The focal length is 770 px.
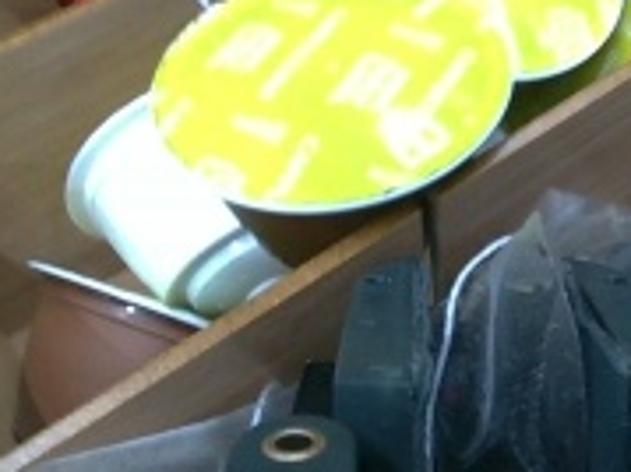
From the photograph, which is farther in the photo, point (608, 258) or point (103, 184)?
point (103, 184)

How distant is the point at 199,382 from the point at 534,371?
1.63 inches

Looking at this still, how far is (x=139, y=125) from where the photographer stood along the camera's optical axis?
0.143m

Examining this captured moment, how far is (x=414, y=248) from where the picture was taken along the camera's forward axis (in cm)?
9.5

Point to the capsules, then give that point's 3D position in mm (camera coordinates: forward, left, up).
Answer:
(329,89), at (109, -2, 20)

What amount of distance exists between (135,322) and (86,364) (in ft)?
0.034

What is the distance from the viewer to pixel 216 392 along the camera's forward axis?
0.101m

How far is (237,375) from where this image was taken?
0.333ft

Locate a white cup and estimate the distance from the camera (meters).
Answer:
(160, 220), 0.140 meters

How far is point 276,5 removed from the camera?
0.125m

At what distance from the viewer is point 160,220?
14.0cm

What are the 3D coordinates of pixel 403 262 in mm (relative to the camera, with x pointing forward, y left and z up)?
(92, -11, -3)

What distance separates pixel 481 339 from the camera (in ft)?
0.284

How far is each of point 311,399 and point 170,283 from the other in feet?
0.172

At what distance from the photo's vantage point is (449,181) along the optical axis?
0.343ft

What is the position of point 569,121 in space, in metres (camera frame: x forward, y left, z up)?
(0.109, -0.037, 0.017)

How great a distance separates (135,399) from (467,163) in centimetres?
5.3

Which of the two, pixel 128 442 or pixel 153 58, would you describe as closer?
pixel 128 442

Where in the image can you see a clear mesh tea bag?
(516, 413)

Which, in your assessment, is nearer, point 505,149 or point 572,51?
point 505,149
